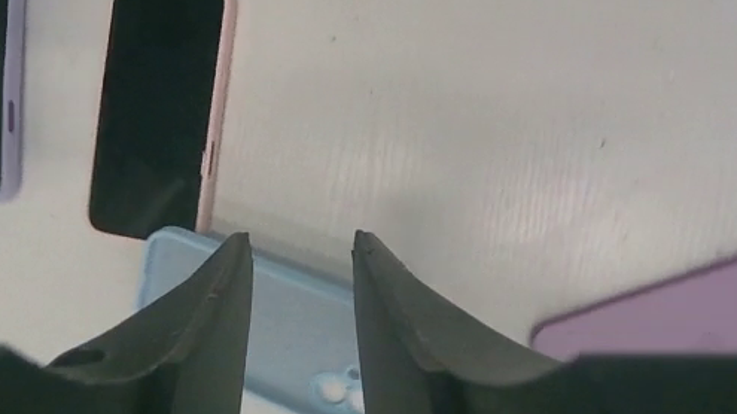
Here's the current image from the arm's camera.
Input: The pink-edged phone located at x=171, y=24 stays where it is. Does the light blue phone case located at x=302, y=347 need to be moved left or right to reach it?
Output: left
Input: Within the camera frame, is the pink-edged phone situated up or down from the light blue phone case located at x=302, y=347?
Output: up
